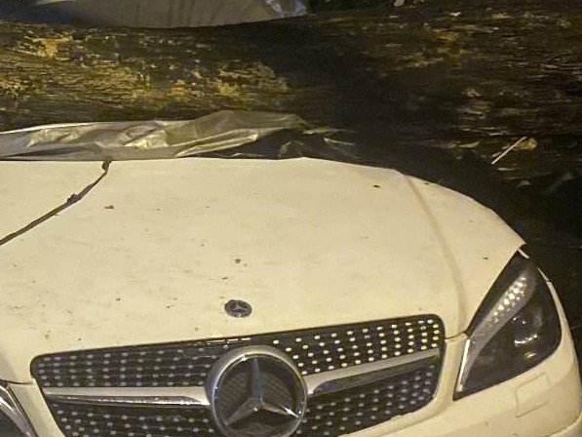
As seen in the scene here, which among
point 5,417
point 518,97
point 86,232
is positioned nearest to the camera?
point 5,417

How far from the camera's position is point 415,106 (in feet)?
16.6

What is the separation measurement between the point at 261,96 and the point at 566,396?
168 centimetres

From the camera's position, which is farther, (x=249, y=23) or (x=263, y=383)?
(x=249, y=23)

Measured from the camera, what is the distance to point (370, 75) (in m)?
5.04

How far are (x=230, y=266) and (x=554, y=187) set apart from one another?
215 cm

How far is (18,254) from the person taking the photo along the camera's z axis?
12.4 feet

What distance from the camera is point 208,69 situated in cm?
496

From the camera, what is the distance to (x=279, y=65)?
5.03m

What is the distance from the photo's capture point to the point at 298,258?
383 cm

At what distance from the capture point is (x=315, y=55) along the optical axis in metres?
5.08

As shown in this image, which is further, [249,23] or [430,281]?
[249,23]

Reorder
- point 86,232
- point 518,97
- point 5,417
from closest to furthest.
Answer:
point 5,417, point 86,232, point 518,97

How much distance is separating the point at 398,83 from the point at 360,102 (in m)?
0.14

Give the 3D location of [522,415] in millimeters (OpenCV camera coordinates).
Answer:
(560, 477, 3629)

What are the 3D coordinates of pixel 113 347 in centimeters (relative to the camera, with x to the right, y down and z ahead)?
(-41, 30, 341)

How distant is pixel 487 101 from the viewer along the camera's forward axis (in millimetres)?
5098

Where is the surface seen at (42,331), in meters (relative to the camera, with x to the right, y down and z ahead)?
(-0.58, 0.26, 3.43)

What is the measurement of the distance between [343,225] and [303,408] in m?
0.80

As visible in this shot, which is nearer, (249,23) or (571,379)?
(571,379)

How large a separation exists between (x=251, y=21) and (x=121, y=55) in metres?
0.77

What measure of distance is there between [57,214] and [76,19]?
68.4 inches

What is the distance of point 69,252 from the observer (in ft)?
12.5
